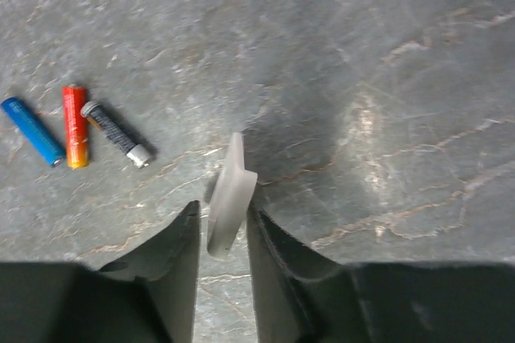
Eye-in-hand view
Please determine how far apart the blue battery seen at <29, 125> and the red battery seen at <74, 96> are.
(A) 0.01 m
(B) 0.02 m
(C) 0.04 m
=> (C) 0.04 m
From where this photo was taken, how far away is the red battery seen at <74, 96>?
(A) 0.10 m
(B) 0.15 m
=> (B) 0.15 m
